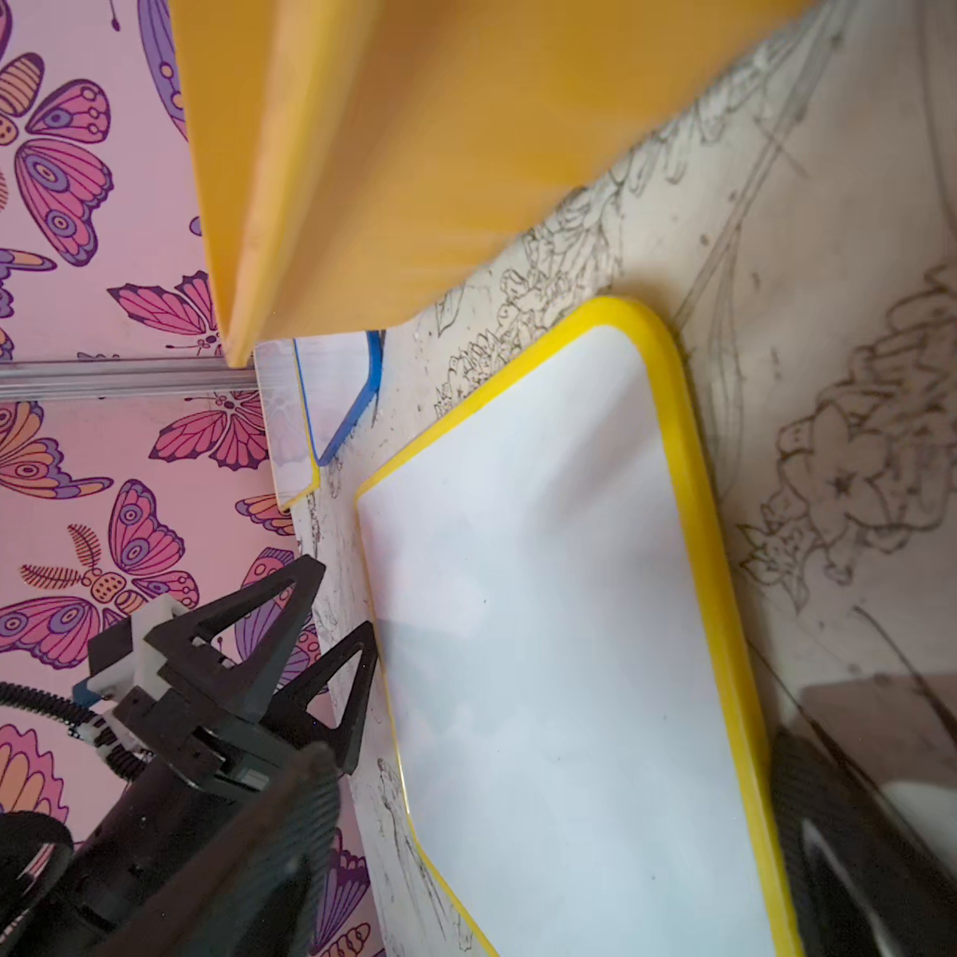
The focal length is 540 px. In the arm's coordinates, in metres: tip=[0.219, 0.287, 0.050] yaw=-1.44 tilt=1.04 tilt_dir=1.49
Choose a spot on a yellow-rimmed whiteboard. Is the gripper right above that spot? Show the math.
Yellow-rimmed whiteboard: pixel (579, 732)
Where the gripper would land: (699, 704)
Offset right in the picture ~ -0.036 m
Offset up in the picture ~ -0.031 m
Picture right, in the arm's axes = (cos(yaw), sin(yaw)) = (cos(-1.44), sin(-1.44)) = (0.130, -0.991)
Picture up, in the arm's axes = (-sin(yaw), cos(yaw)) = (0.991, 0.130)
Move = offset right * picture right + offset up * picture up = -0.036 * (0.130, -0.991) + (-0.031) * (0.991, 0.130) = (-0.035, 0.032) m
Goal = tip + move = (0.219, 0.287) + (-0.035, 0.032) = (0.184, 0.319) m
Distance to move = sqrt((-0.035)**2 + 0.032**2) = 0.047 m
Lined up (within 0.02 m)? 0.047 >= 0.02, so no
